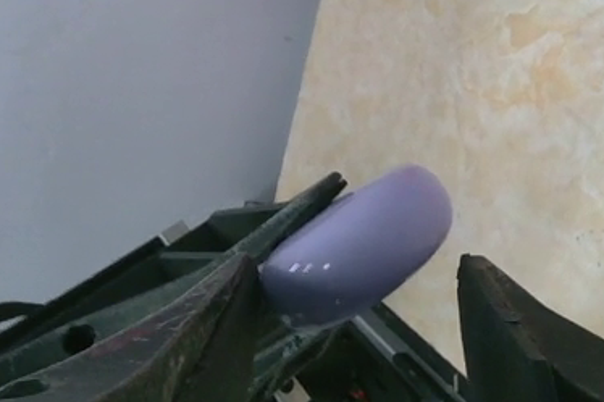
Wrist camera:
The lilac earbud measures 0.02 m across.
